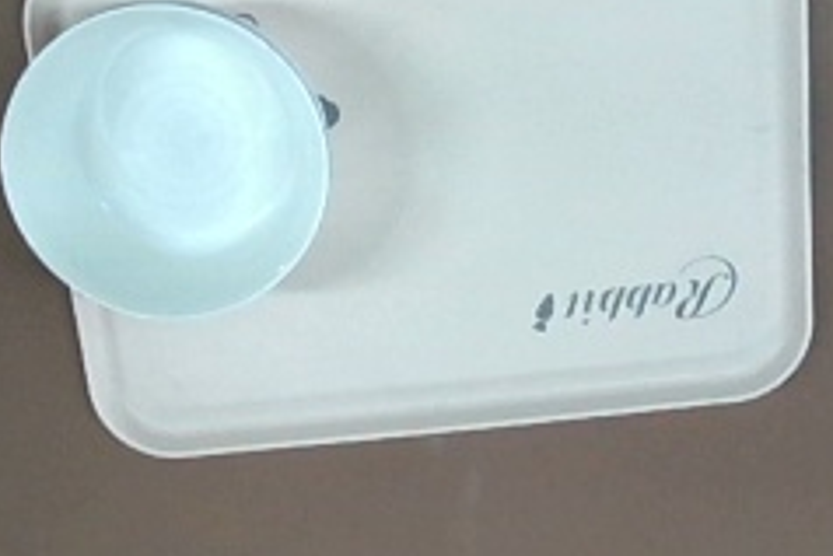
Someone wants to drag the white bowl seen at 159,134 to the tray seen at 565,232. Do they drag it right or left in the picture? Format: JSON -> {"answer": "right"}
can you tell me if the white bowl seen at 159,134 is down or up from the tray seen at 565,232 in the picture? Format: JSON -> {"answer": "up"}
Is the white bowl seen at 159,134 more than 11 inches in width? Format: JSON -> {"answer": false}
